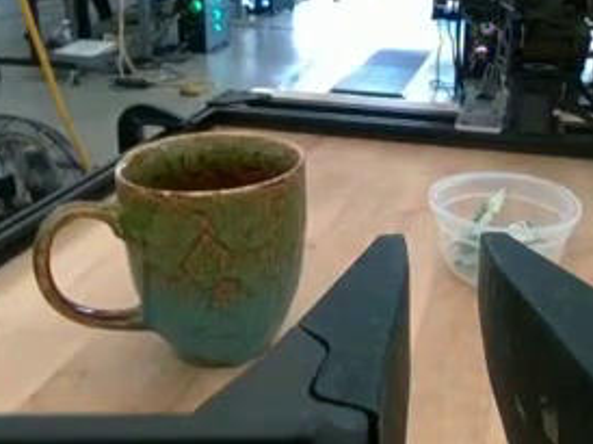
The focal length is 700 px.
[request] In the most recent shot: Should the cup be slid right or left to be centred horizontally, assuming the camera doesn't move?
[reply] right
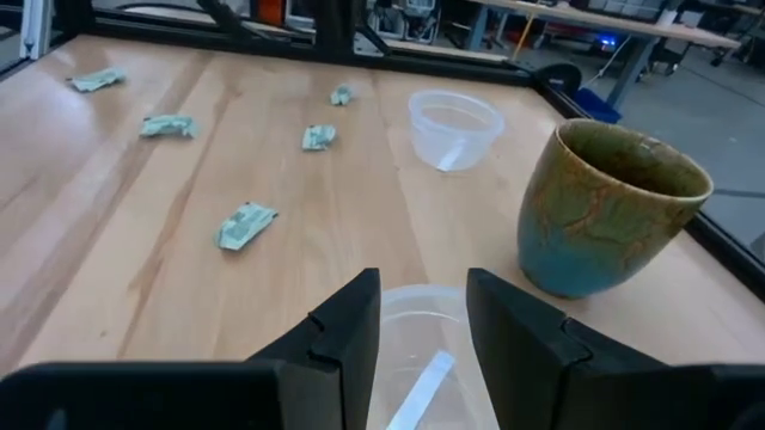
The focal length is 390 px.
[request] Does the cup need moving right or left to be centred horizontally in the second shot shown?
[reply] left
